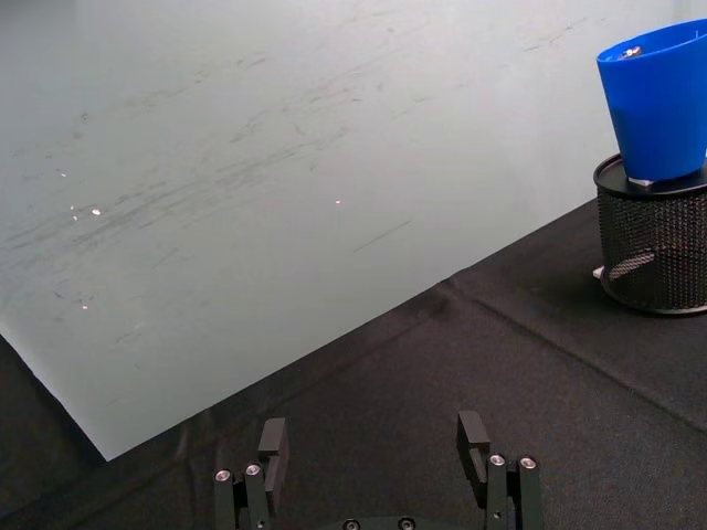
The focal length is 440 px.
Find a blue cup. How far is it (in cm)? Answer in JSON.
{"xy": [654, 72], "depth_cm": 24.4}
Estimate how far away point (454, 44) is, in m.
0.70
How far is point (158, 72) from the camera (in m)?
0.57
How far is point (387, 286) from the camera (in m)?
0.79
